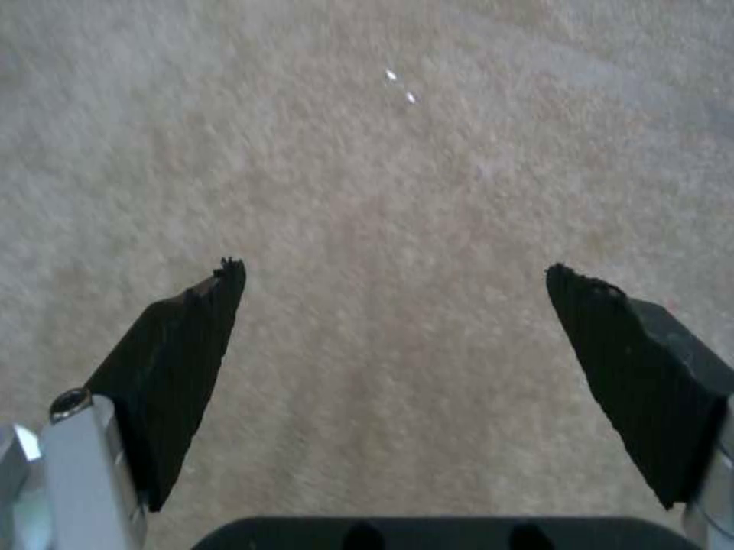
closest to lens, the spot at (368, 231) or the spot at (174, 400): the spot at (174, 400)
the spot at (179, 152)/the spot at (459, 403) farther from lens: the spot at (179, 152)
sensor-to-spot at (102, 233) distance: 26.0 centimetres
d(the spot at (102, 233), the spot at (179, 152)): 7.3 centimetres
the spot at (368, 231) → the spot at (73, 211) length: 21.2 centimetres
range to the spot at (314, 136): 32.2 centimetres
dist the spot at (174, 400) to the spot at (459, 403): 19.5 centimetres
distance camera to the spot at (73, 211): 26.4 centimetres
